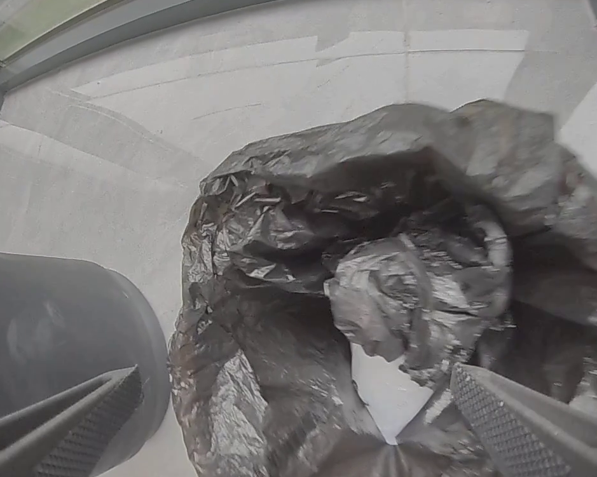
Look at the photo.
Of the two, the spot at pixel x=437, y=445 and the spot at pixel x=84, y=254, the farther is the spot at pixel x=84, y=254.
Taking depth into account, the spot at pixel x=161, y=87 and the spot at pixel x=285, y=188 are 0.491 meters apart.
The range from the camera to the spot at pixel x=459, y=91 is 0.340 meters.
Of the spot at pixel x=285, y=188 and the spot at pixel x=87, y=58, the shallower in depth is the spot at pixel x=285, y=188.
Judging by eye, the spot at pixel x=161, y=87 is 0.500 meters from the camera.
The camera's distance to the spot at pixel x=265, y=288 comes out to 0.177 meters.
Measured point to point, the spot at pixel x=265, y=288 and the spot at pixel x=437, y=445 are 0.163 meters apart.
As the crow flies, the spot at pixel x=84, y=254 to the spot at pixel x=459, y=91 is 0.641 meters.
